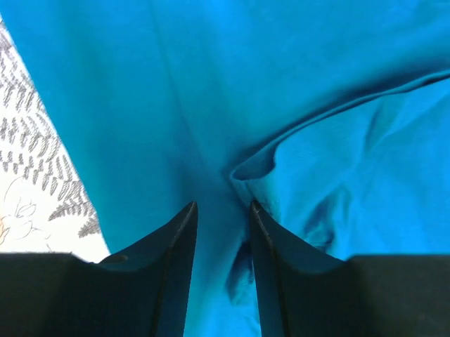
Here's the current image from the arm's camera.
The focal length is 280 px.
The teal fabric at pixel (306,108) appears at a camera distance of 5.6in.
The horizontal offset in the image from the tool tip to the teal fabric is 1.7in right.
